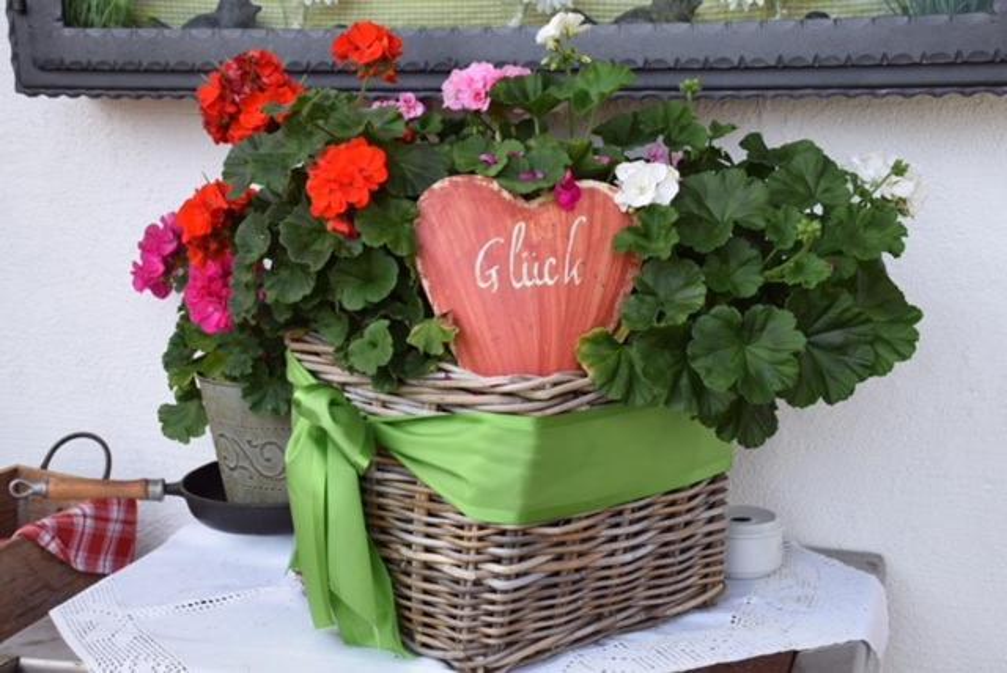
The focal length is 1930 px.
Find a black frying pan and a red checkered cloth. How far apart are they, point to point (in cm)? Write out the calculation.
Black frying pan: at (189, 488), depth ≈ 192.2 cm
Red checkered cloth: at (88, 535), depth ≈ 198.4 cm
Offset in the image plane ≈ 12.6 cm
Depth offset = 198.4 − 192.2 = 6.2 cm
Distance = √(offset in the image plane² + depth offset²) = √(12.6² + 6.2²) = 14.0 cm
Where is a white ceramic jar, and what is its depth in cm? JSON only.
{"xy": [752, 543], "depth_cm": 180.4}
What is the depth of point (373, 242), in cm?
156.1
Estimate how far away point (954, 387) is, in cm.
189.7
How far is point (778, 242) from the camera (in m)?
1.59
